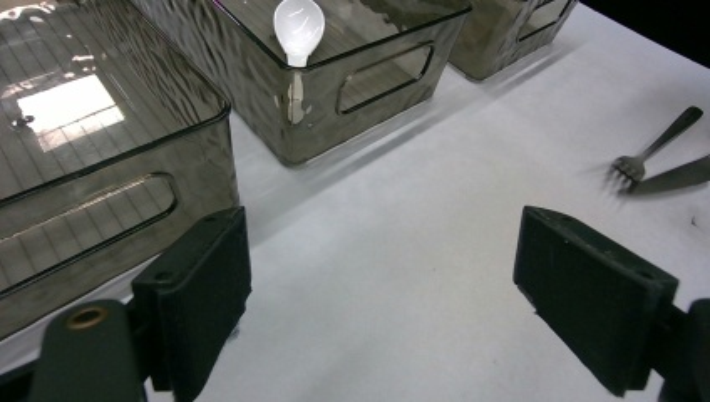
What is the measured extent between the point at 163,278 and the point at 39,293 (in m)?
0.13

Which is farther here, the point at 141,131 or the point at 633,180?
the point at 633,180

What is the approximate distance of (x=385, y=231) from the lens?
22.3 centimetres

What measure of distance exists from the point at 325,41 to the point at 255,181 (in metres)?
0.17

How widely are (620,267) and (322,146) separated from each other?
19.6 cm

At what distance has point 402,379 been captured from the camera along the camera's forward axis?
17.6cm

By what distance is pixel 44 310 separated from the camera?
6.34 inches

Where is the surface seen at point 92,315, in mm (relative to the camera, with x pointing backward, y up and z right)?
(-62, -20, -45)

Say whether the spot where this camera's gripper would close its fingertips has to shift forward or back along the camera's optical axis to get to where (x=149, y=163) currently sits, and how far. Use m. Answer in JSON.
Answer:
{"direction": "forward", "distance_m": 0.029}

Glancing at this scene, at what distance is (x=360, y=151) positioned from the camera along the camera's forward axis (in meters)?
0.26

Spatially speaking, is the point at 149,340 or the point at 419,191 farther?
the point at 419,191

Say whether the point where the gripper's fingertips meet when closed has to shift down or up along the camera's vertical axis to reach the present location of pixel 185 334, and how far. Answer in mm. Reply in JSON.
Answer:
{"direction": "down", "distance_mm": 16}

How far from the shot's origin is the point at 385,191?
24.1 centimetres

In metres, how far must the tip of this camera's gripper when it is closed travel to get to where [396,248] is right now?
0.11

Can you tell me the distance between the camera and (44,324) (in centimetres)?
16.3

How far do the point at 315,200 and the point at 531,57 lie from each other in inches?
11.44

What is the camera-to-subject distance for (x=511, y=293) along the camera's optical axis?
8.33 inches

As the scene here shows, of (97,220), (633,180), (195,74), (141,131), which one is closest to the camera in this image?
(195,74)

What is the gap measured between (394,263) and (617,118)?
0.901 ft

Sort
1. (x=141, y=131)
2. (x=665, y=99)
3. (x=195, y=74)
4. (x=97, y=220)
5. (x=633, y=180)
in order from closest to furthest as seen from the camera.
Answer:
(x=195, y=74) → (x=97, y=220) → (x=141, y=131) → (x=633, y=180) → (x=665, y=99)

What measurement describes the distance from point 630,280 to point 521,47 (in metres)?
0.33

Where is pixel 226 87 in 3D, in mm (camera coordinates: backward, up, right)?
(-248, 77, -88)

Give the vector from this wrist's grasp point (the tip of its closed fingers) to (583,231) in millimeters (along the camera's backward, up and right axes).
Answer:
(32, 1, 42)

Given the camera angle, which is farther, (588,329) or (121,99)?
(121,99)

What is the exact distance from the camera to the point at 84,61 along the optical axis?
26.3cm

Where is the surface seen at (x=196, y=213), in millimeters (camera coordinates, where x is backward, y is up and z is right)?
(-187, -6, -82)

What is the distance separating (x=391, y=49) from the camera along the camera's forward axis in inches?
8.38
